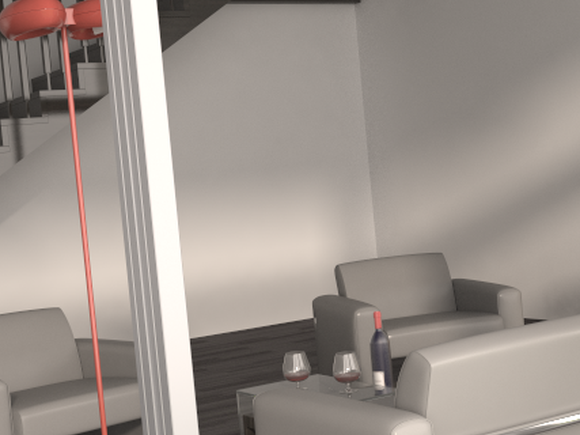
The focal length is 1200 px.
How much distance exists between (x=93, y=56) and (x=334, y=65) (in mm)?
2457

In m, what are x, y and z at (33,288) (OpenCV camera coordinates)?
(-1.90, 0.53, 9.21)

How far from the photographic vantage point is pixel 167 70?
977 centimetres

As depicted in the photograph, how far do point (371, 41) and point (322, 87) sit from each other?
59 cm

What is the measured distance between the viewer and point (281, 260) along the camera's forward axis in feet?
33.6

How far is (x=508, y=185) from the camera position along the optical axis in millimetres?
9002

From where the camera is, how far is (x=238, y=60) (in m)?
10.1

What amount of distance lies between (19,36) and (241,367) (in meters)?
4.65

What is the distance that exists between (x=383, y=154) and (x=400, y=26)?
1.13 metres

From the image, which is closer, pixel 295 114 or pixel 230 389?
pixel 230 389

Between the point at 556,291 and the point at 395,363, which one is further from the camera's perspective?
the point at 556,291

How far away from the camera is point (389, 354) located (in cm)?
511

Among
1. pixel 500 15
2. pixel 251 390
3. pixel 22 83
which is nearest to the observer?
pixel 251 390

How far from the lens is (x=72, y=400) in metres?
5.00

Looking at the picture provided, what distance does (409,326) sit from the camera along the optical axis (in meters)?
6.10

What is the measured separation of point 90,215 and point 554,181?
3.55 m

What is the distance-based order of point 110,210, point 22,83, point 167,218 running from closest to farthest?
1. point 167,218
2. point 22,83
3. point 110,210

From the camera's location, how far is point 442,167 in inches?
383

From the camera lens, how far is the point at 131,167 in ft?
8.15

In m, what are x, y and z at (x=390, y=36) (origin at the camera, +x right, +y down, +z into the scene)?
(0.85, -1.54, 10.18)

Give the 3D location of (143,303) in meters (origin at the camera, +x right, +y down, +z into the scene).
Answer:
(-0.30, 0.18, 2.50)

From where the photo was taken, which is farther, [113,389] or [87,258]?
[113,389]

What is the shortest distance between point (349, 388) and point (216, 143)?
17.6ft
